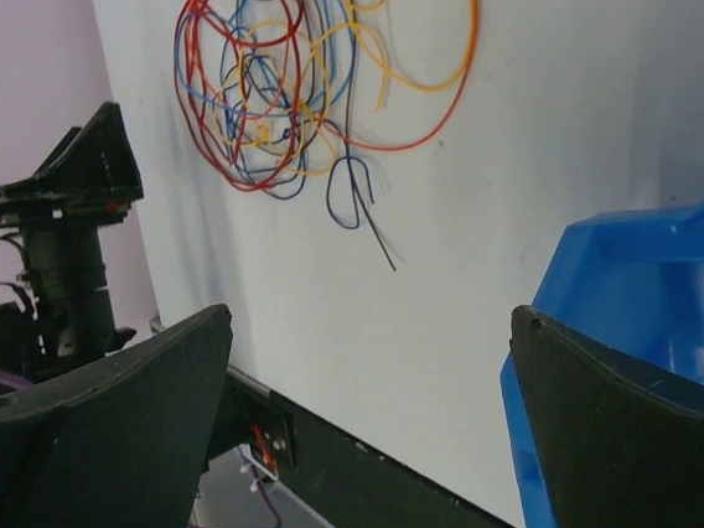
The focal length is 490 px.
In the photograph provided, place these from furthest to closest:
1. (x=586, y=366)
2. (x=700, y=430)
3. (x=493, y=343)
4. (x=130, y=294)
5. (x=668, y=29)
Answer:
(x=130, y=294)
(x=493, y=343)
(x=668, y=29)
(x=586, y=366)
(x=700, y=430)

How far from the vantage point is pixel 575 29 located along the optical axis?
0.683 feet

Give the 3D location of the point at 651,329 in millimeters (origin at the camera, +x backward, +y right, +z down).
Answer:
(-193, 123, 27)

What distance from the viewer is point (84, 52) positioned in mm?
693

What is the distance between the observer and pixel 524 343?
134 millimetres

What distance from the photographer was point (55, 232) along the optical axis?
39.4 centimetres

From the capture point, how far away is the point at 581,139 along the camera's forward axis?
0.716 feet

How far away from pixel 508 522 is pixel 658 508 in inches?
11.15

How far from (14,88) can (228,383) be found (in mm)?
483

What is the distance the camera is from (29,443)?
0.065 m

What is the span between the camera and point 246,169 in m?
0.451

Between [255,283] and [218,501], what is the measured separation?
46.6cm

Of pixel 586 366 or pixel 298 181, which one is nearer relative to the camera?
pixel 586 366

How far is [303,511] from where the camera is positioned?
544 mm

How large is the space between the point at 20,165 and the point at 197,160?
0.314 m

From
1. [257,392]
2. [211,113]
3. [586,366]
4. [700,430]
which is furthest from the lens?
[257,392]

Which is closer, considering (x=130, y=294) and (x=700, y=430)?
(x=700, y=430)

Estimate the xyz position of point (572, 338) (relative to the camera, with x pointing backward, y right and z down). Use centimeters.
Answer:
(-10.8, 5.0, 1.7)

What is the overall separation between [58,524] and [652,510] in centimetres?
8.9

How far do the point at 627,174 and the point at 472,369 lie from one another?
0.152 metres

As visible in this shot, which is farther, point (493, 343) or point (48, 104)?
point (48, 104)

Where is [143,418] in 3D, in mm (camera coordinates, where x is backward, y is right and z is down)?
(-94, -40, 30)

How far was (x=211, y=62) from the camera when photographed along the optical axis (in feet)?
1.496
